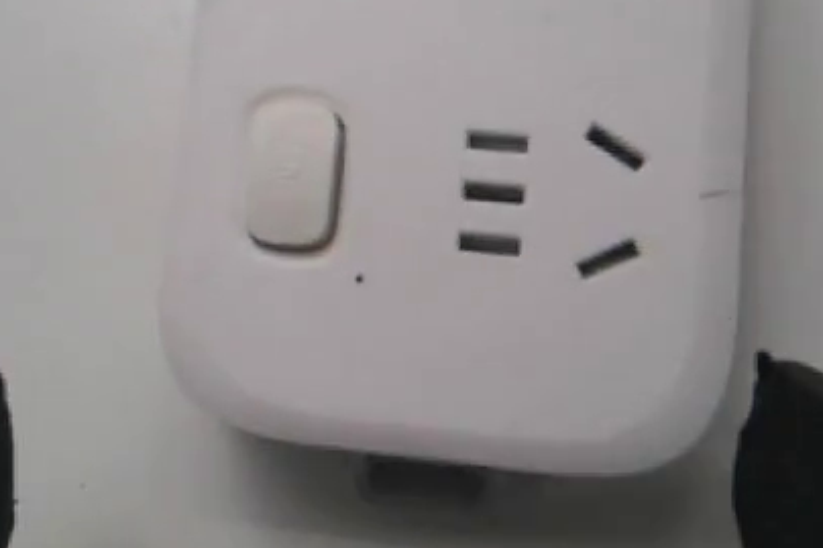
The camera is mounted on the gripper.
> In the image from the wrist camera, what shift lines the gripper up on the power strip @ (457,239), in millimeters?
9 millimetres right and 25 millimetres up
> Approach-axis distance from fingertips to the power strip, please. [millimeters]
13 millimetres
